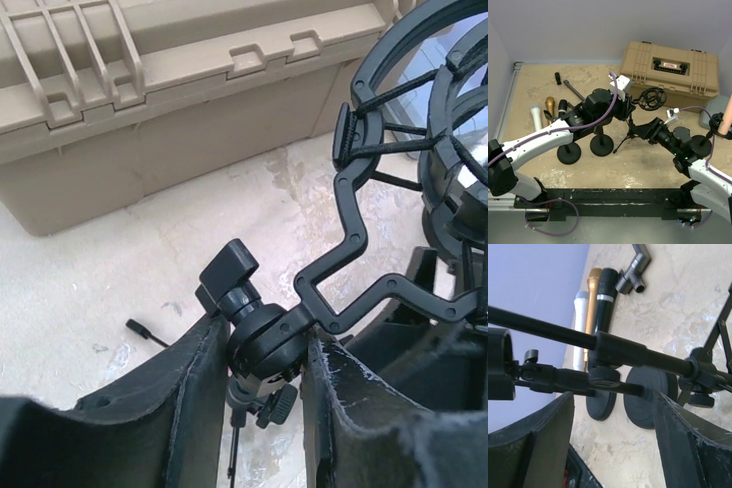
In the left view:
Q: My fingers vs the swivel joint seen at (269, 336): how far apart, left to right? Answer in millimeters.
A: 2 millimeters right
Q: Tell me the distance from the camera to the swivel joint seen at (269, 336). Answer in millimeters.
A: 131 millimeters
